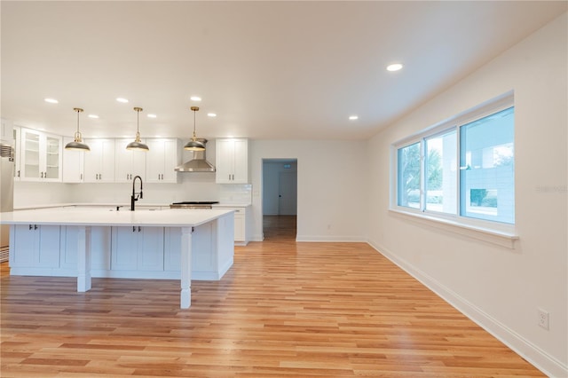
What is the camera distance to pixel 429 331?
234 centimetres

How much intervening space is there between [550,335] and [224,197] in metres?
5.66

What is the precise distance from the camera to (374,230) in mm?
5797

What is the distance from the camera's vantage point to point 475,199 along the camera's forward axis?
2.81 metres

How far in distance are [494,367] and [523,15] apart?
235cm

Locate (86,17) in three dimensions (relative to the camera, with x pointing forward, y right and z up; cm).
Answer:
(182, -133, 115)

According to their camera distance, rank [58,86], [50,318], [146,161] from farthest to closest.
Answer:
[146,161] → [58,86] → [50,318]

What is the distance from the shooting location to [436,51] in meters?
2.22

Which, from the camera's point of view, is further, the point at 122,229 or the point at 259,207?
the point at 259,207

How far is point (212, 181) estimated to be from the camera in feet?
21.1

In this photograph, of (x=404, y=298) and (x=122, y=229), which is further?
(x=122, y=229)

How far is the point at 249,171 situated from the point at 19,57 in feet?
14.2

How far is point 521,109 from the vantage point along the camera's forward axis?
6.79 feet

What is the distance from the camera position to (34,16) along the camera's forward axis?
1825 millimetres

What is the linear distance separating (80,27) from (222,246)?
108 inches

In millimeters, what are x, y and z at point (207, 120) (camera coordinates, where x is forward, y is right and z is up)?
(4531, -1282, 1148)

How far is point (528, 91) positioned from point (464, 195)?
4.14ft

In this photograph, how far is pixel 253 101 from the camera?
3561 millimetres

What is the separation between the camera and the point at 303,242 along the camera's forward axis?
626cm

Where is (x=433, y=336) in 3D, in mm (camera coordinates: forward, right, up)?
(2260, 1245, -1230)

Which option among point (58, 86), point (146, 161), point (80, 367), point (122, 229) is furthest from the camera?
point (146, 161)

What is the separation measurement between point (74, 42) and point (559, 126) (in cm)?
353

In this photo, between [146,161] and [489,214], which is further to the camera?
[146,161]
